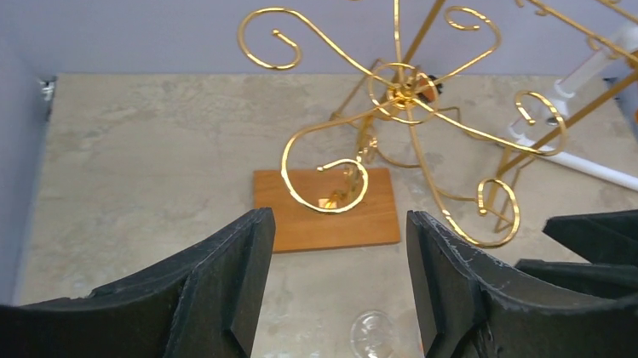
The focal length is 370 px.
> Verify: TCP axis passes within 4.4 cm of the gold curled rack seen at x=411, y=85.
No
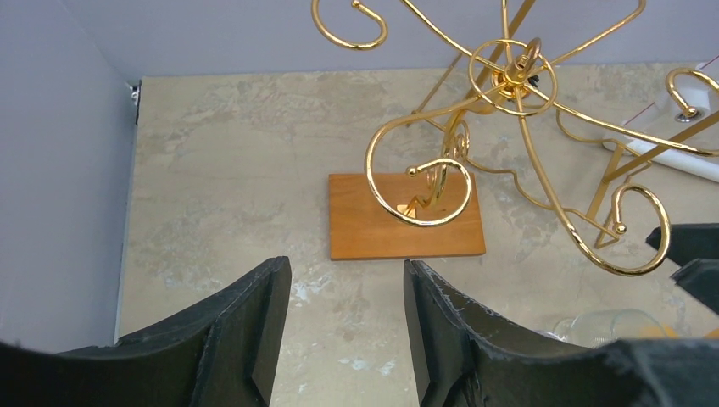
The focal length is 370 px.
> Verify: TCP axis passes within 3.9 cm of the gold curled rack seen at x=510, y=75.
No
